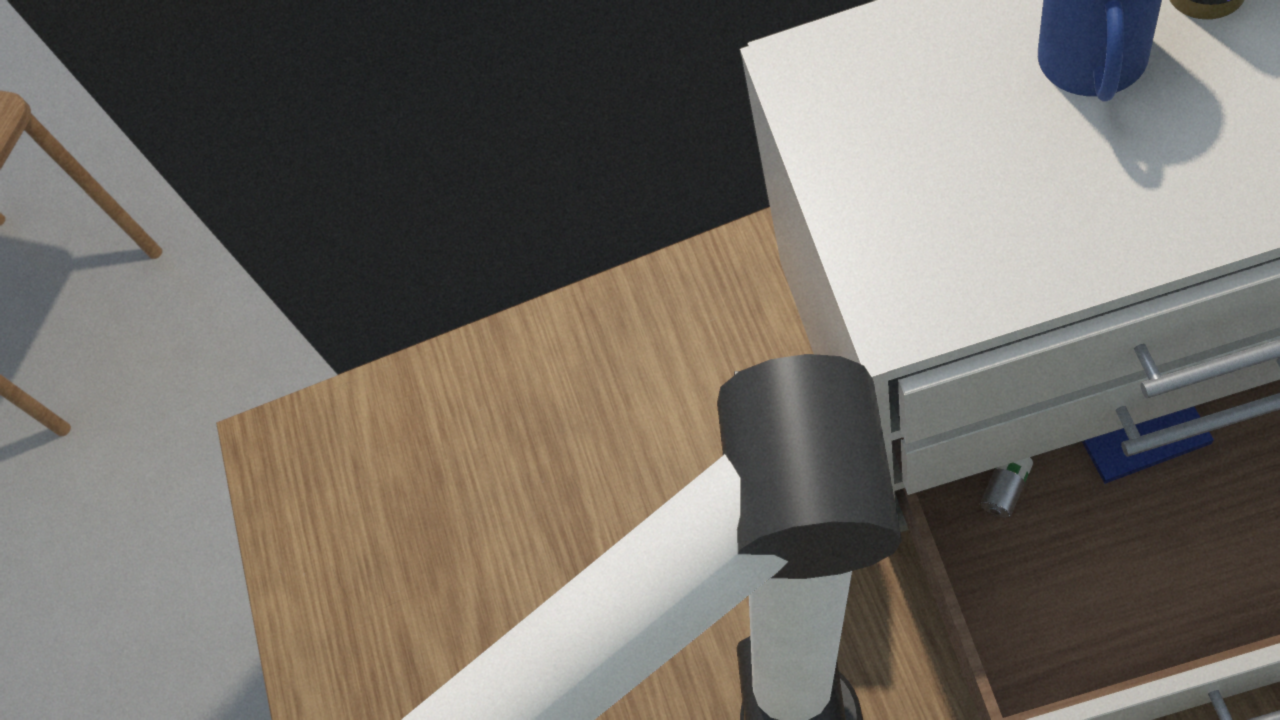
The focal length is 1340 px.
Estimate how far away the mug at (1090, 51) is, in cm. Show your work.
True size ≈ 7.1 cm
Opposite edges: (1037, 51), (1150, 51)
Size in pixels = 1150 − 1037 = 113 px
Depth = focal length × true size ÷ size in pixels = 1340 × 7.1 ÷ 113 = 84.2 cm
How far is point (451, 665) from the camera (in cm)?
113.4
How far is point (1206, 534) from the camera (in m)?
1.048
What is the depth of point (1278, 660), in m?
0.923
